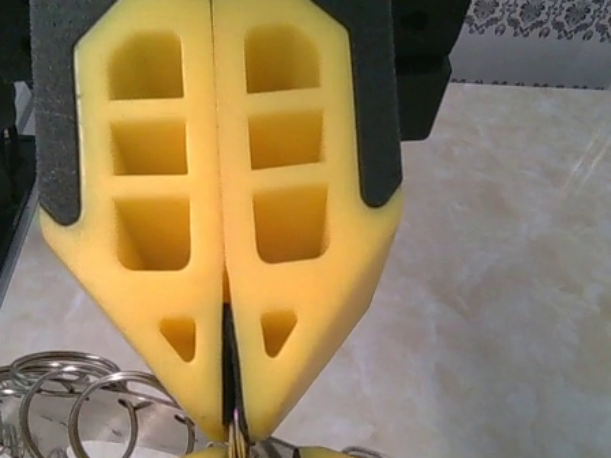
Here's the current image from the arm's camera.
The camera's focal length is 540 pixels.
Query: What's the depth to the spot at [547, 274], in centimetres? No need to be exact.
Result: 48 cm
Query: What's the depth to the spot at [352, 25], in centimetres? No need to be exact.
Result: 8 cm
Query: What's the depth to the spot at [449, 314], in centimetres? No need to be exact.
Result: 44 cm
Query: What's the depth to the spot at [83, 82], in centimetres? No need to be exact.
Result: 7 cm
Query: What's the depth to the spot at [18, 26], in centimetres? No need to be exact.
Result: 10 cm
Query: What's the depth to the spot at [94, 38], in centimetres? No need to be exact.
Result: 8 cm
